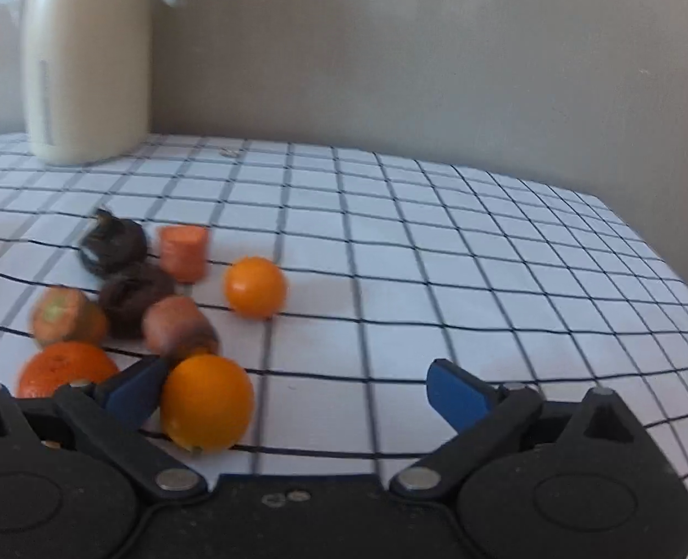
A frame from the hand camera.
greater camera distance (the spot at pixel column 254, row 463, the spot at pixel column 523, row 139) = spot at pixel column 523, row 139
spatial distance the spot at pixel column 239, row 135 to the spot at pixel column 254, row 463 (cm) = 39.5
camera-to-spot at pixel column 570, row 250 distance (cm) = 34.4
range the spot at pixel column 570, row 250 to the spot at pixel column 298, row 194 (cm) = 25.6
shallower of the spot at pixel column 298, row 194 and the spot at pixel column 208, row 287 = spot at pixel column 208, row 287
